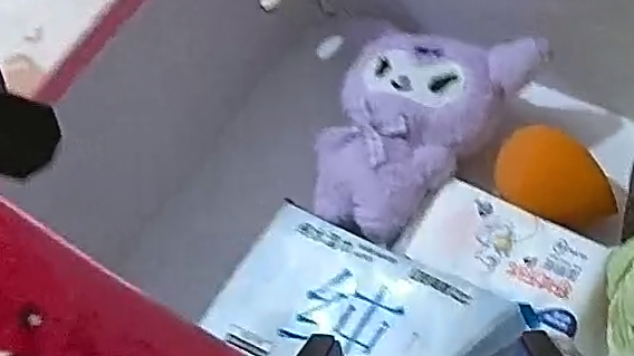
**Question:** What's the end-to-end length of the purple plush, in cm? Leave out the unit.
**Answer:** 9.8

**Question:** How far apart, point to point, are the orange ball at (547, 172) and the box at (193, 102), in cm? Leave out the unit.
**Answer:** 16.5

